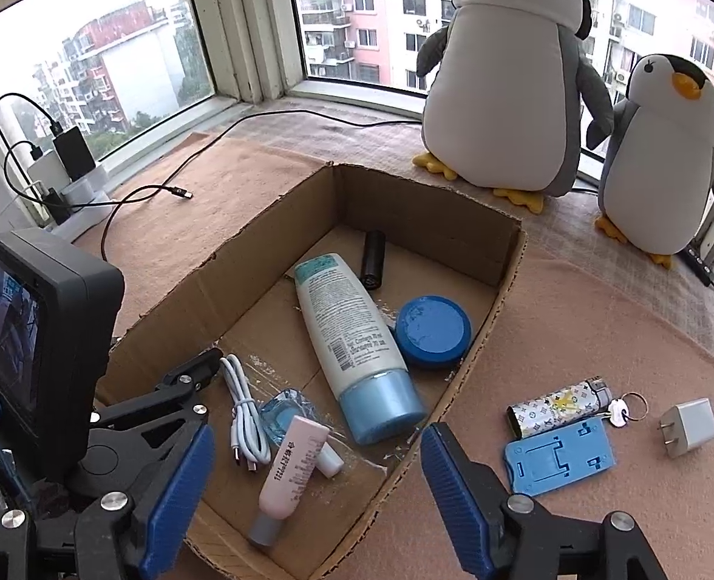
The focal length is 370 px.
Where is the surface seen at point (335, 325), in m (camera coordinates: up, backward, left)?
(-0.022, -0.230, 0.013)

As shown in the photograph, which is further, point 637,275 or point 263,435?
point 637,275

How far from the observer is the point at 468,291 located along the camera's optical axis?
0.910 ft

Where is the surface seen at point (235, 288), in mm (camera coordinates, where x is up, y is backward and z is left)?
(2, -259, 87)

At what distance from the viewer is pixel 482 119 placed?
32.8cm

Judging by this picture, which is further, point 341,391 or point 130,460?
point 341,391

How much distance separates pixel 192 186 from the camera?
0.41 meters

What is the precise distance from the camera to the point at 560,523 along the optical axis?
0.220 feet

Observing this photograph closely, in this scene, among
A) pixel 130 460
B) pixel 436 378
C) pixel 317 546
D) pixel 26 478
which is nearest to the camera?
pixel 26 478

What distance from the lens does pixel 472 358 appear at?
0.571 feet

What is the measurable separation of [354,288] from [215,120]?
46.8 cm

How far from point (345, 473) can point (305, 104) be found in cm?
55.4

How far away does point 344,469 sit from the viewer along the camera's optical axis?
0.19 m

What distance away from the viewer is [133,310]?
0.29 m

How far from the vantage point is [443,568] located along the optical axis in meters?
0.16

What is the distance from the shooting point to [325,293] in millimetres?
248

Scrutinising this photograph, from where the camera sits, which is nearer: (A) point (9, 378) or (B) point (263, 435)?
(A) point (9, 378)

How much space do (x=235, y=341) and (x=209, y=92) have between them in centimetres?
52.2

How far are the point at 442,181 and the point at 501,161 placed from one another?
0.07 meters

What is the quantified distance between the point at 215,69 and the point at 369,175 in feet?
1.49

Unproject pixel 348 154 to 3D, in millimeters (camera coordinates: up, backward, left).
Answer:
(165, -438, 7)

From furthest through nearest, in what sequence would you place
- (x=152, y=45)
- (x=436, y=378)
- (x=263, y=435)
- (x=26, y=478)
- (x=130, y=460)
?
(x=152, y=45), (x=436, y=378), (x=263, y=435), (x=130, y=460), (x=26, y=478)

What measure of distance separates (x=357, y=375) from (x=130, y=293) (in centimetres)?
23.4
